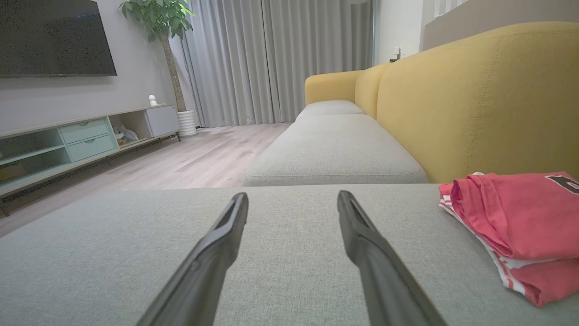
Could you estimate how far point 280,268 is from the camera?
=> roughly 25.2 centimetres
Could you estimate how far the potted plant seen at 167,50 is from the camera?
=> roughly 292.9 centimetres
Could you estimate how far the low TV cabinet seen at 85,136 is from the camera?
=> roughly 180.8 centimetres
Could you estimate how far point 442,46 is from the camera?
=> roughly 71.4 centimetres
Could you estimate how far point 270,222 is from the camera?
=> roughly 33.7 centimetres
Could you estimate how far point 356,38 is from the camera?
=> roughly 311.0 centimetres
